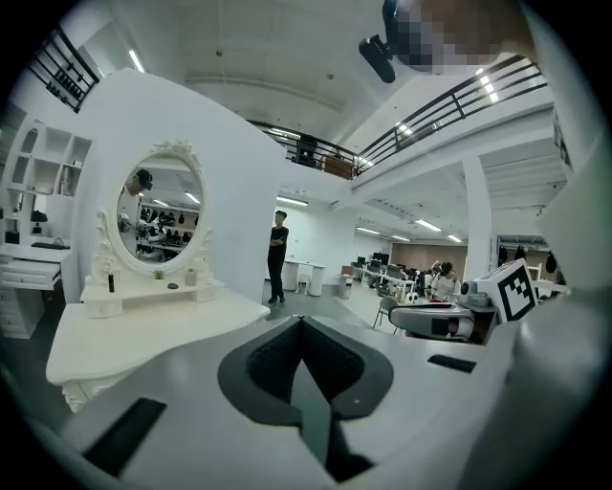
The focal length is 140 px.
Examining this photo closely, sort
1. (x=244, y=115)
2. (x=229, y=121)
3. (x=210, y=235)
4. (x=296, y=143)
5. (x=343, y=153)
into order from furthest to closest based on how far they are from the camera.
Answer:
(x=244, y=115), (x=343, y=153), (x=296, y=143), (x=229, y=121), (x=210, y=235)

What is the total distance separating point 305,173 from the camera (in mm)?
2850

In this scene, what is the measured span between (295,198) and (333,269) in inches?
91.00

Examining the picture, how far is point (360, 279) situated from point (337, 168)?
3820 mm

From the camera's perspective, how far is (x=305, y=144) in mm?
2898

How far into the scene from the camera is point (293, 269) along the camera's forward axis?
3.50m

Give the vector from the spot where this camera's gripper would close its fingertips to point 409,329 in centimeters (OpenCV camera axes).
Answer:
(12.5, 5.2, 3.3)

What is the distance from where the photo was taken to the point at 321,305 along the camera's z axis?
2.88 m

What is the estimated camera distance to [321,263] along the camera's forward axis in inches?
162.57

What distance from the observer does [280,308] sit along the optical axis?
2443 millimetres

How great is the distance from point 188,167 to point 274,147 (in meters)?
0.82

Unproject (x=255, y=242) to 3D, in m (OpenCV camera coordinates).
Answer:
(-0.398, -0.024, 1.159)

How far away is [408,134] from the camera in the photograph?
1.96 m

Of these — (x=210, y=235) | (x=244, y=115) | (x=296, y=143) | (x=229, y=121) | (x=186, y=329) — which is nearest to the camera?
(x=186, y=329)

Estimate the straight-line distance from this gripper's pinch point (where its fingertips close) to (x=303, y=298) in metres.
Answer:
3.26

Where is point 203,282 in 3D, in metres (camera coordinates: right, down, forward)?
(-0.583, 0.216, 0.725)

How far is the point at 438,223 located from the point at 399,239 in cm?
147.4

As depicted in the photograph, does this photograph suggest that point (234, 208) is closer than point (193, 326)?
No

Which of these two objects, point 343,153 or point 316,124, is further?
point 316,124

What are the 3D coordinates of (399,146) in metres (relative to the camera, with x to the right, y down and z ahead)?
(1.772, -1.838, 2.097)

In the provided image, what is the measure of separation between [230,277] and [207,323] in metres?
0.59

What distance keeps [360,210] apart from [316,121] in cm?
314.4

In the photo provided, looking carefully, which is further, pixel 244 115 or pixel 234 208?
pixel 244 115

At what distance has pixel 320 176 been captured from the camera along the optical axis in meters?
2.92

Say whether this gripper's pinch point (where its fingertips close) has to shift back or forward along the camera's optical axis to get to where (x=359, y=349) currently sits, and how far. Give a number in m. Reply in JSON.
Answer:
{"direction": "back", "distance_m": 0.059}

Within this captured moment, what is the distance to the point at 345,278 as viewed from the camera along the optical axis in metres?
4.06

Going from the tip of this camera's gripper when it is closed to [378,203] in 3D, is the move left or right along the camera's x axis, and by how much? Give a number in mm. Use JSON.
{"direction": "right", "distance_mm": 1856}
